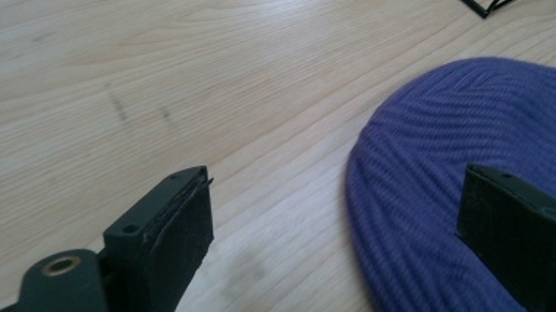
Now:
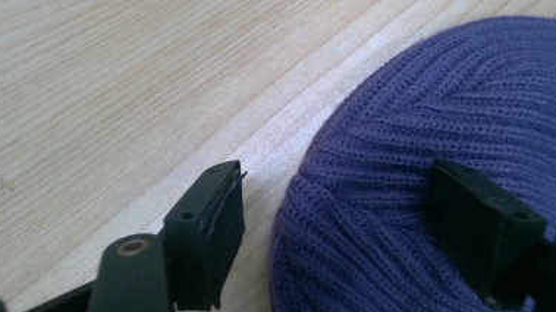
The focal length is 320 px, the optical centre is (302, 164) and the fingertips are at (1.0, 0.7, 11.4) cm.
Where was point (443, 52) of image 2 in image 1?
[456, 69]
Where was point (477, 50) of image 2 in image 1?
[476, 68]
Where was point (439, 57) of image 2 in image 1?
[453, 72]
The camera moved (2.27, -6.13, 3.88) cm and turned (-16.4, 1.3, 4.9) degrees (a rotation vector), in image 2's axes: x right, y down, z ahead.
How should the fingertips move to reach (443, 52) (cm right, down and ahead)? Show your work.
Match in image 1: (456, 69)
Lens distortion: small
Without the rotation = (456, 69) rotated by (16.4, -1.3, -4.9) degrees = (455, -57)
Parallax in y = -57 - 52 = -109 px
Pixels from centre = -57 - 164 = -221 px
Depth = (focal length * move down - pixels from centre * move ahead) / parallax = (320 * (-6.13) - (-221) * 3.88) / (-109) = (-1961.6 - (-857.48)) / (-109) = -1104.12 / (-109) = 10.1 cm
Right of the camera = (x - centre x) * depth / focal length = (443 - 302) * 10.1 / 320 = 4.5 cm
Down from the camera = (y - centre y) * depth / focal length = (52 - 164) * 10.1 / 320 = -3.5 cm
Offset = (right, down, depth) - fingertips = (4.5, -3.5, 10.1) - (1.0, 0.7, 11.4) = (3.5, -4.2, -1.3) cm
Between the fingers? no
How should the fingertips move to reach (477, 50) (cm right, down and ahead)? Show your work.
Match in image 1: (476, 68)
Lens distortion: small
Without the rotation = (476, 68) rotated by (16.4, -1.3, -4.9) degrees = (478, -60)
Parallax in y = -60 - 50 = -110 px
Pixels from centre = -60 - 164 = -224 px
Depth = (focal length * move down - pixels from centre * move ahead) / parallax = (320 * (-6.13) - (-224) * 3.88) / (-110) = (-1961.6 - (-869.12)) / (-110) = -1092.48 / (-110) = 9.9 cm
Right of the camera = (x - centre x) * depth / focal length = (477 - 302) * 9.9 / 320 = 5.4 cm
Down from the camera = (y - centre y) * depth / focal length = (50 - 164) * 9.9 / 320 = -3.5 cm
Offset = (right, down, depth) - fingertips = (5.4, -3.5, 9.9) - (1.0, 0.7, 11.4) = (4.4, -4.2, -1.5) cm
Between the fingers? no
